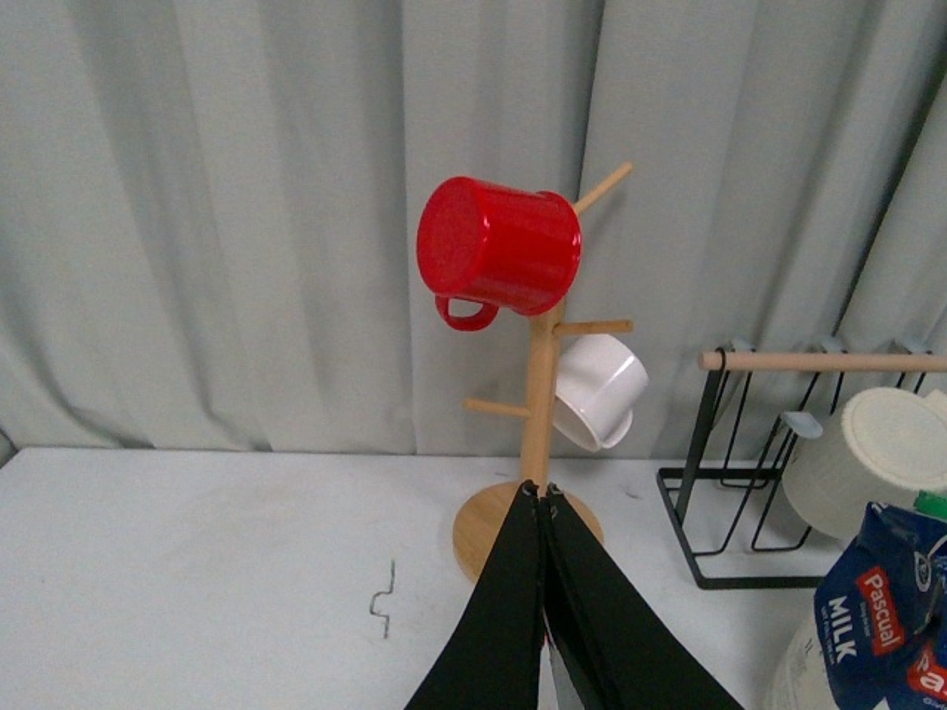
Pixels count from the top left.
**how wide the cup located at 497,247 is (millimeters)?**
90

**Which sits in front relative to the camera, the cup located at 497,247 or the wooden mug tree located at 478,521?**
cup

